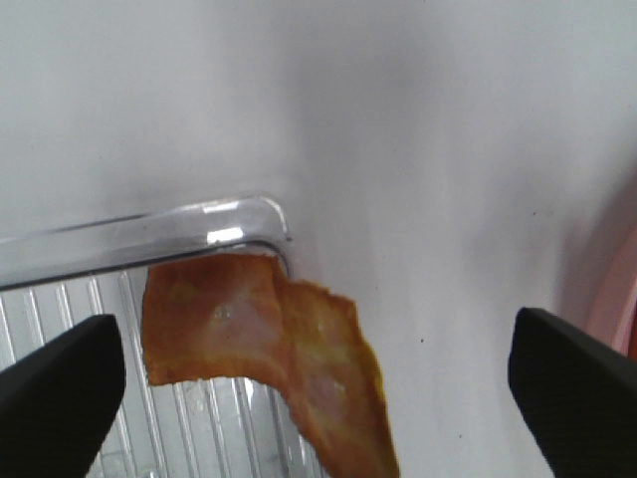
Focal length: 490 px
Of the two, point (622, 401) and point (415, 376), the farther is point (415, 376).
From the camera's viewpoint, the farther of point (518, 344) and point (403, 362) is point (403, 362).
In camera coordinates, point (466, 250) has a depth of 18.4 cm.
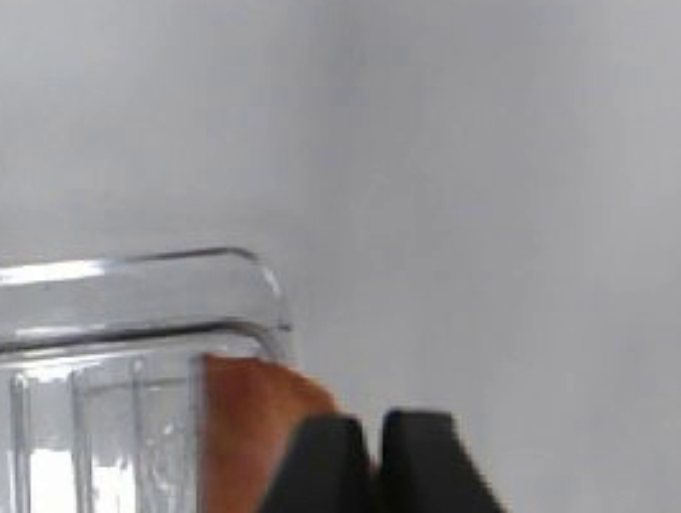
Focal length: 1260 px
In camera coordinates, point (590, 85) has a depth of 25.0 cm.
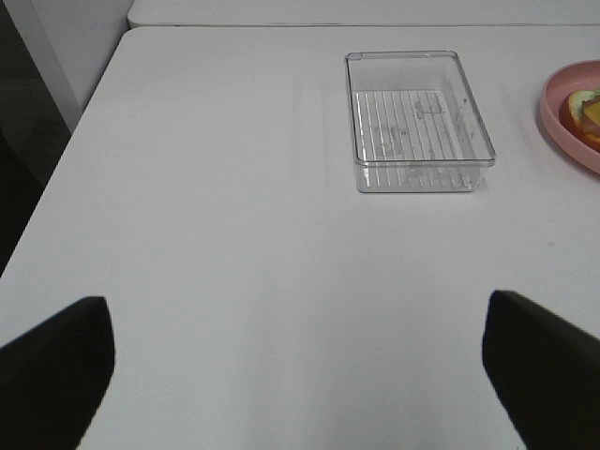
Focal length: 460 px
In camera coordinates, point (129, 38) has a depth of 67.5 cm.
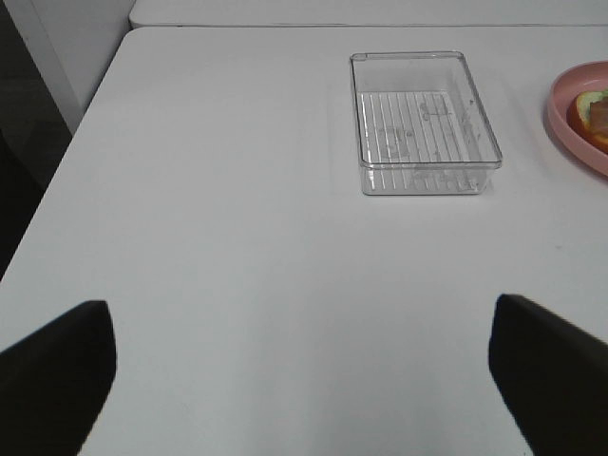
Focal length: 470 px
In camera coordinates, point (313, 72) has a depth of 61.7 cm.
